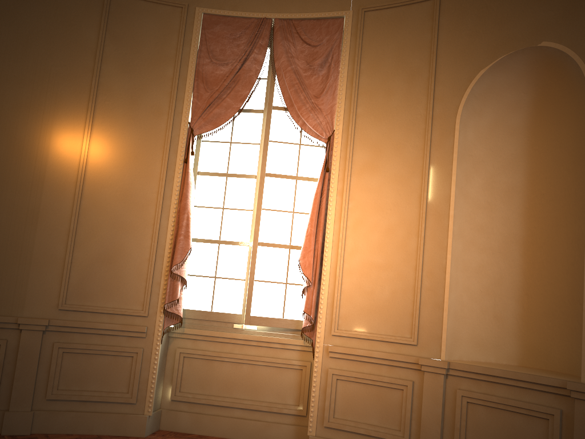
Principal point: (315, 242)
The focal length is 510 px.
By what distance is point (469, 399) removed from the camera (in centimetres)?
348

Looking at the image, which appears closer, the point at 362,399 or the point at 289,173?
the point at 362,399

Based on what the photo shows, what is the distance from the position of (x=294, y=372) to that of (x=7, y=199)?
2.72 meters

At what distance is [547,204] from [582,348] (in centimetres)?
119

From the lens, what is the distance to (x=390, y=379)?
3.80 metres

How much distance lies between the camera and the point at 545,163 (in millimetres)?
3833

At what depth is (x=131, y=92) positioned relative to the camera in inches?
174

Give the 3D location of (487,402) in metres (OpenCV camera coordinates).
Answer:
(1.15, 1.07, 3.40)

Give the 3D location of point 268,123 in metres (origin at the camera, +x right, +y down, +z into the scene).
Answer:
(-0.42, -1.07, 4.54)

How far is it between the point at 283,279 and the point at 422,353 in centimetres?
136

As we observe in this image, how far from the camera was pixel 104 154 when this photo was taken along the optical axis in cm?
432

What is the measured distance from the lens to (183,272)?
4287 millimetres

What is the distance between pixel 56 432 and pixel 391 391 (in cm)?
266

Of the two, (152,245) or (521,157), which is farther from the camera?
(152,245)

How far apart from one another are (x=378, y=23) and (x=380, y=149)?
1124 mm

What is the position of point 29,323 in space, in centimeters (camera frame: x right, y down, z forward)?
(-224, 63, 396)

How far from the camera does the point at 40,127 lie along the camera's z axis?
4164 mm

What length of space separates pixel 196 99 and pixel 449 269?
2.63 m

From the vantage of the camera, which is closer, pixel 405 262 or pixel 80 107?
pixel 405 262

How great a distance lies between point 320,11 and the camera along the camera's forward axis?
4.52 meters

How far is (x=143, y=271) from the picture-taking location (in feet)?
14.1
